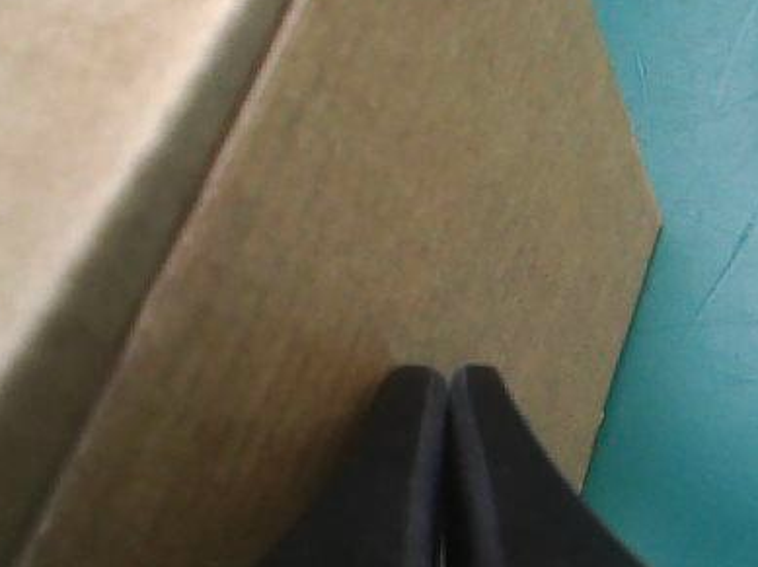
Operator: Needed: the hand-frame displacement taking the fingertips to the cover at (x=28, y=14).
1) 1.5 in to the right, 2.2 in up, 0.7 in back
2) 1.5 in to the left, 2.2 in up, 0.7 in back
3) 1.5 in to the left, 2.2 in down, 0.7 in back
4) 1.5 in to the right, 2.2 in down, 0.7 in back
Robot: 2) 1.5 in to the left, 2.2 in up, 0.7 in back
